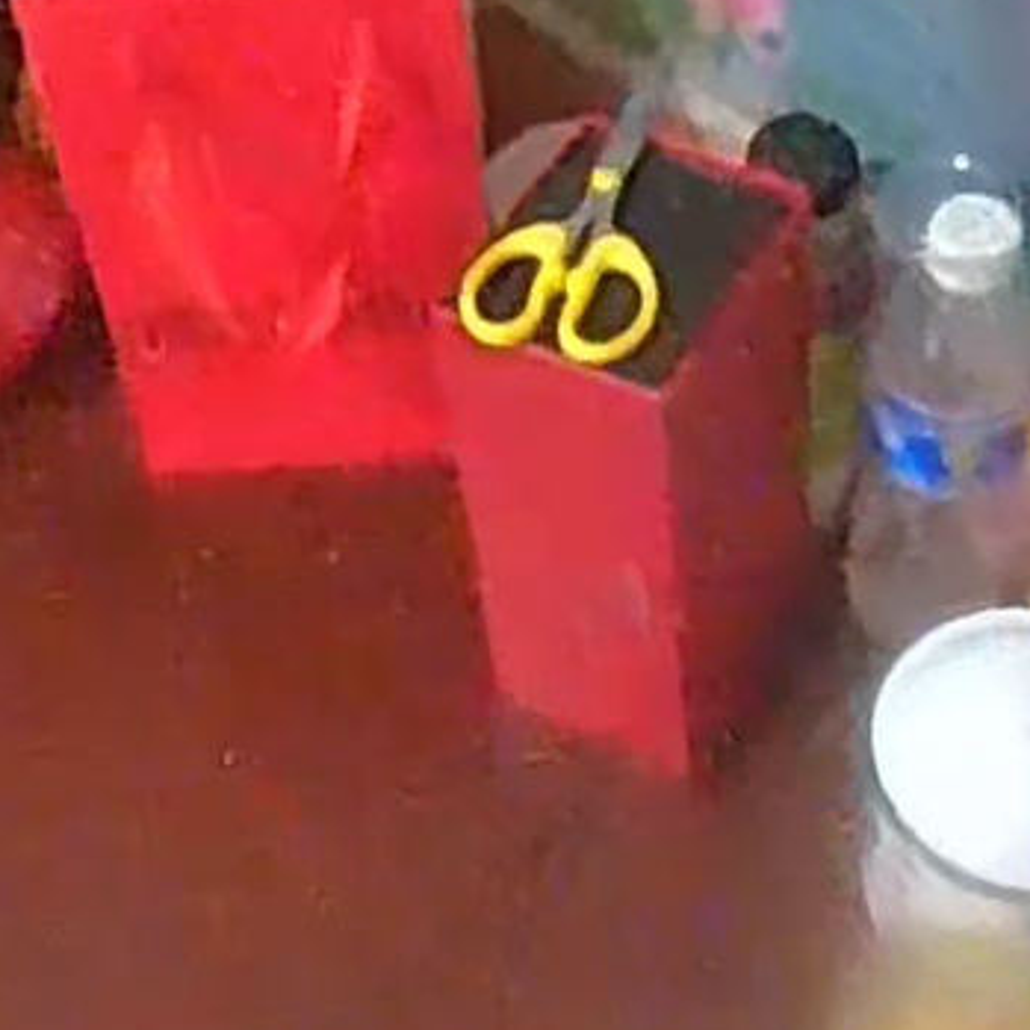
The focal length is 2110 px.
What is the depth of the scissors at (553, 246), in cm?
69.9
